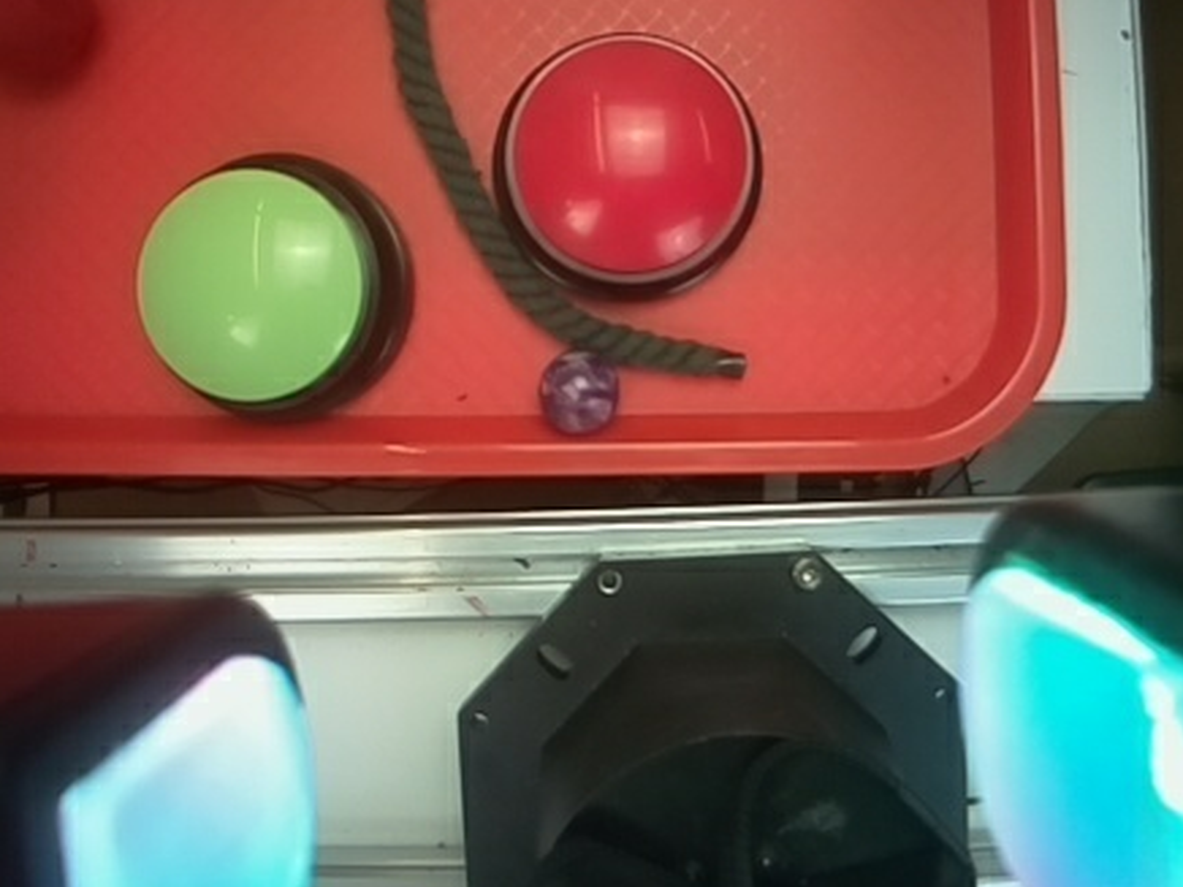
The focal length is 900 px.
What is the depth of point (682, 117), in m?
0.275
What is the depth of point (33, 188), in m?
0.295
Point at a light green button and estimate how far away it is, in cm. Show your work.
Position in the image: (256, 264)
Opposite edges: (253, 169), (253, 402)
Size in the image = 402 − 169 = 233 px
Real size ≈ 7.1 cm
Depth = focal length × real size / size in the image = 900 × 7.1 / 233 = 27.4 cm
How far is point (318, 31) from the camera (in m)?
0.299
